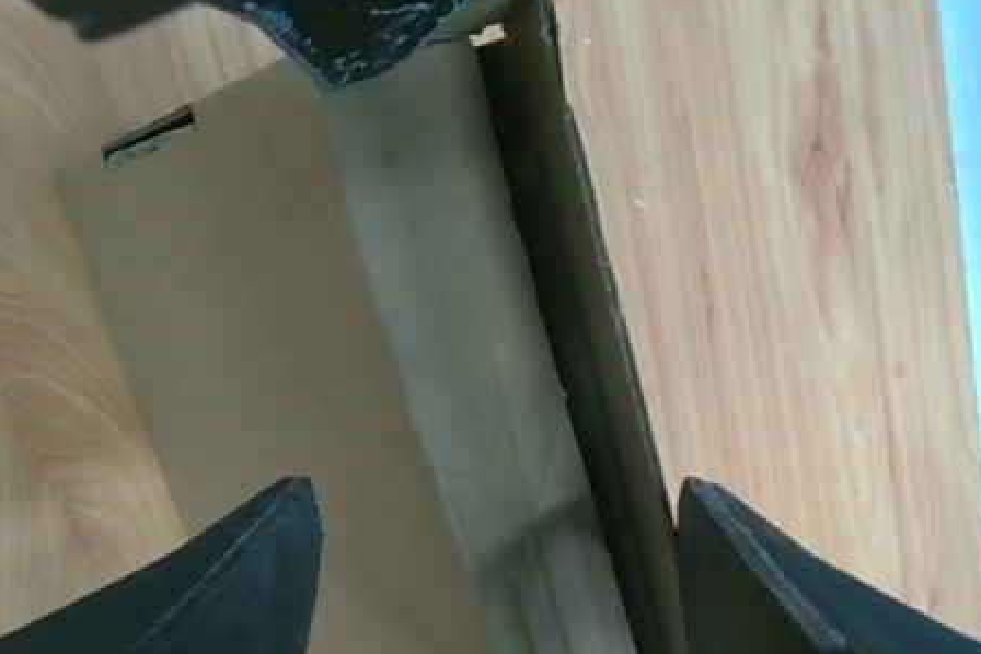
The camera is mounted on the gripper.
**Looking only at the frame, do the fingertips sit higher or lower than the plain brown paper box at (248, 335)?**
Lower.

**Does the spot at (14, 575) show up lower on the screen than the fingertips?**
Yes.

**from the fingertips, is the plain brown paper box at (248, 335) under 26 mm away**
No.

